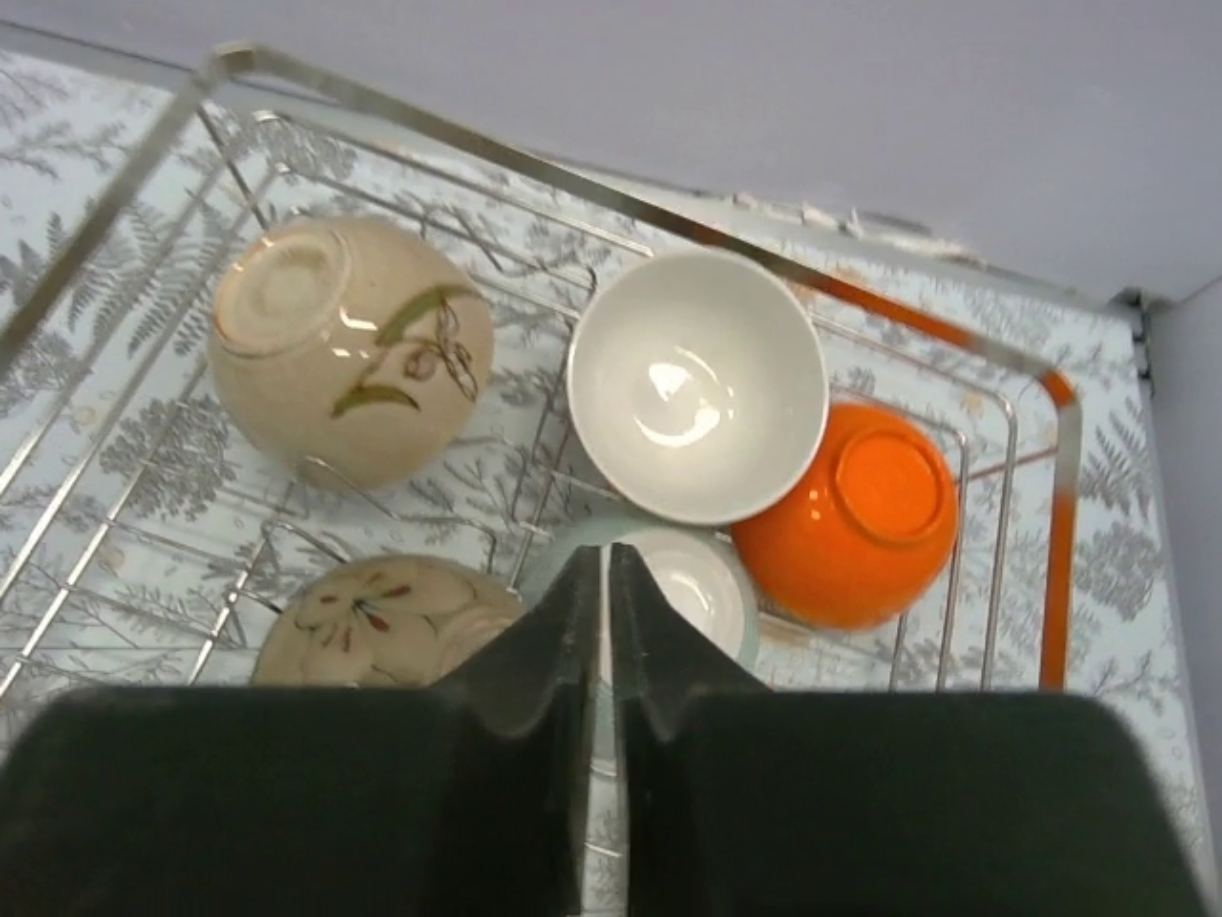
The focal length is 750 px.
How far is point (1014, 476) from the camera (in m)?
0.45
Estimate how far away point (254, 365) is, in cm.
26.6
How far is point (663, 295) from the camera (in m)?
0.33
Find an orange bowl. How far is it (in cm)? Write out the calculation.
Location: (860, 539)
Endpoints: (785, 611), (926, 440)
Size in pixels = sqrt((926 - 785)^2 + (611 - 440)^2) = 222 px
Real size: about 10.2 cm
Depth = focal length * real size / size in pixels = 750 * 10.2 / 222 = 34.5 cm
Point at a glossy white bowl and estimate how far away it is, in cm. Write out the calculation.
Location: (697, 367)
Endpoints: (638, 265), (761, 511)
Size in pixels = sqrt((761 - 638)^2 + (511 - 265)^2) = 275 px
Real size: about 11.5 cm
Depth = focal length * real size / size in pixels = 750 * 11.5 / 275 = 31.4 cm
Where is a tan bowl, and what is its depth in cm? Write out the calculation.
Location: (350, 342)
Endpoints: (230, 271), (462, 425)
Size in pixels = sqrt((462 - 230)^2 + (425 - 271)^2) = 278 px
Real size: about 10.4 cm
Depth = focal length * real size / size in pixels = 750 * 10.4 / 278 = 28.1 cm
